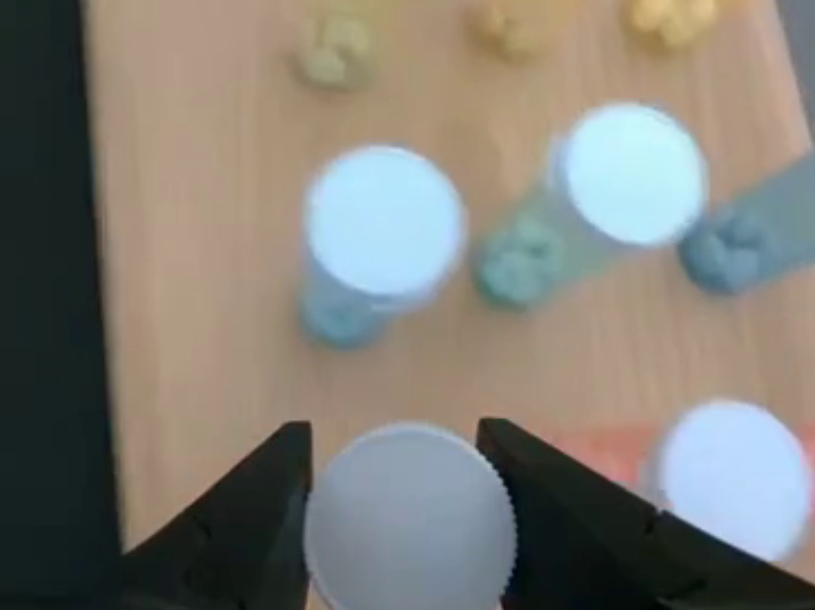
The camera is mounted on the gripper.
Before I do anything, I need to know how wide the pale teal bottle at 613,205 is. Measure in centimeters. 2.5 cm
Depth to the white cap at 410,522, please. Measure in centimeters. 8.9 cm
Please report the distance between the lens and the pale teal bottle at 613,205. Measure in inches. 5.0 in
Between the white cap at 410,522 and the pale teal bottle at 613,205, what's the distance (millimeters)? 71 mm
